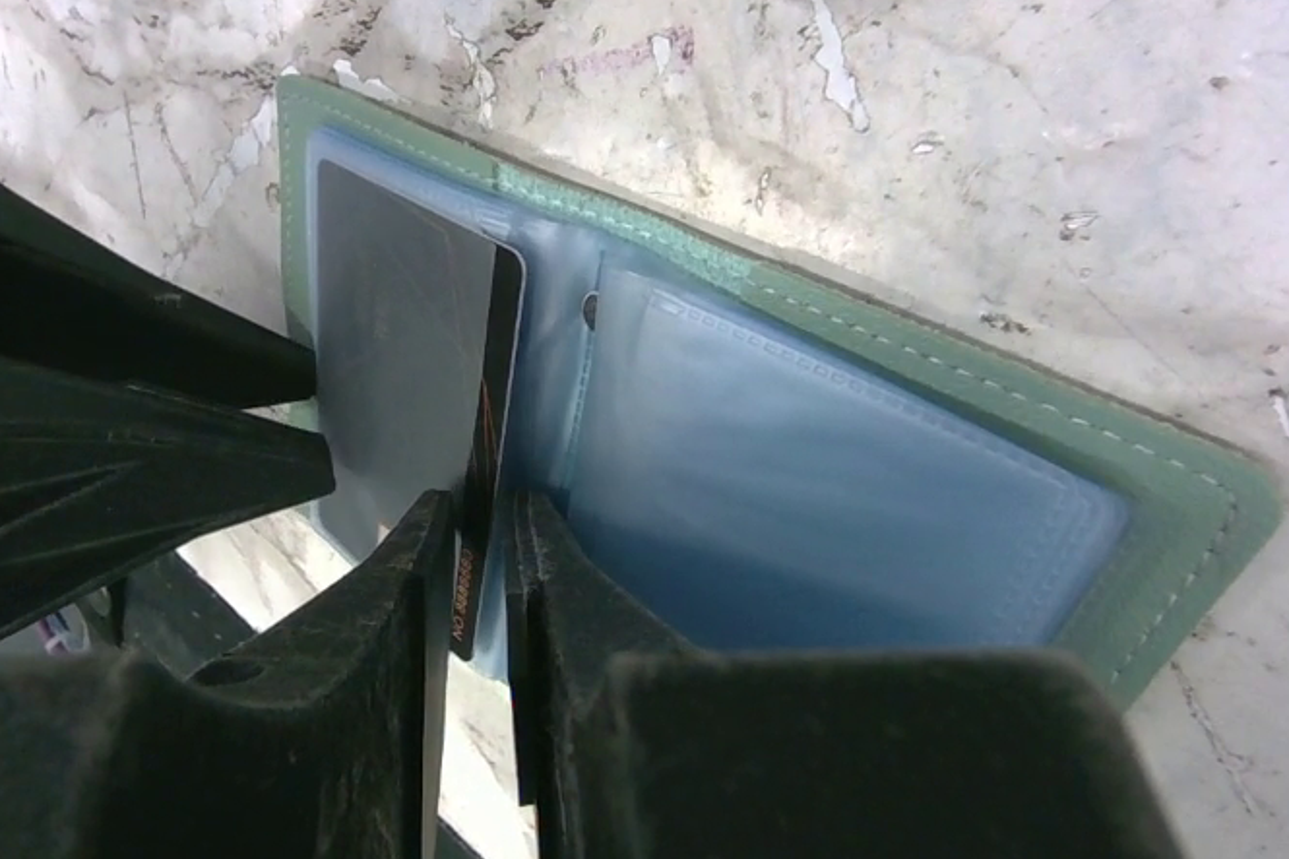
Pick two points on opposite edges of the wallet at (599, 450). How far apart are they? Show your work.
Real span ≈ 16.0 cm
Opposite edges: (289, 332), (1160, 666)
Apparent span = √((1160 - 289)² + (666 - 332)²) = 933 px
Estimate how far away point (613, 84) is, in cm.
11.7
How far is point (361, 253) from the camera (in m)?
0.157
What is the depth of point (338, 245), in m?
0.162
